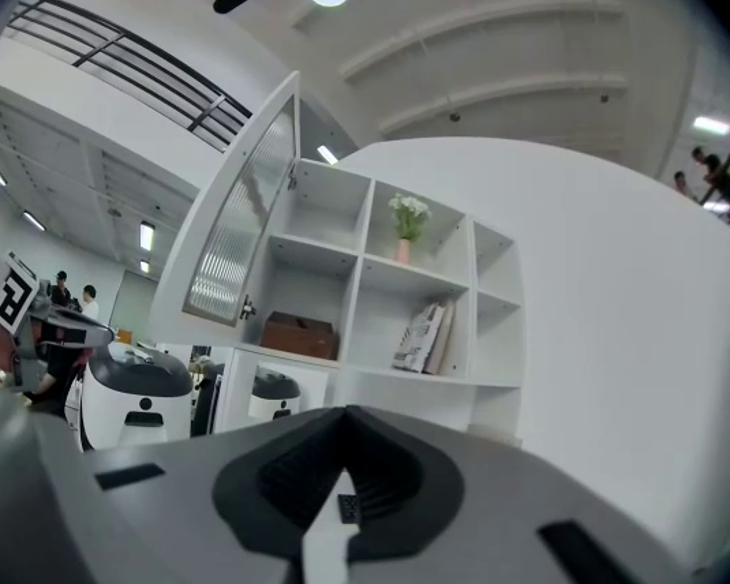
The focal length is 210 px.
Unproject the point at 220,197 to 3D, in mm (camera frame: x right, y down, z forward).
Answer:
(-217, -148, 257)

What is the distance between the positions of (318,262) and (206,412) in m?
1.258

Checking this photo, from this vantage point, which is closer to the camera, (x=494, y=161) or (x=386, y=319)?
(x=386, y=319)

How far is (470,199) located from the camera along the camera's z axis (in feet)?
4.008

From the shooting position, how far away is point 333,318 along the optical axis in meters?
0.747

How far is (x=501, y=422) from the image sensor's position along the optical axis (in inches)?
26.65

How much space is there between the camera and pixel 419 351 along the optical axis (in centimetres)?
65.6

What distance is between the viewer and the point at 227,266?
338 mm

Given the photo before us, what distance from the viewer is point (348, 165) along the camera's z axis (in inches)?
92.07

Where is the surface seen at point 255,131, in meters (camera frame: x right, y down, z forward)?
(-0.192, -0.297, 0.295)

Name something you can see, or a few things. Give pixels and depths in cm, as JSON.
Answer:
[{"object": "door", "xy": [243, 210], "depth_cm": 34.9}]

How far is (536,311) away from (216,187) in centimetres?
109.7

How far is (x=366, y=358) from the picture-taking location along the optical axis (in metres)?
0.775

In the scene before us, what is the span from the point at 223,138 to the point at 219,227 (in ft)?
7.780

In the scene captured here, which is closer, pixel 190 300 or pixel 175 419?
pixel 190 300

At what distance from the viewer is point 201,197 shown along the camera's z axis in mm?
216

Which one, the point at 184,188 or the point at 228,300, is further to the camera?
the point at 184,188

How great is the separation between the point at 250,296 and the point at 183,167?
1.717 metres
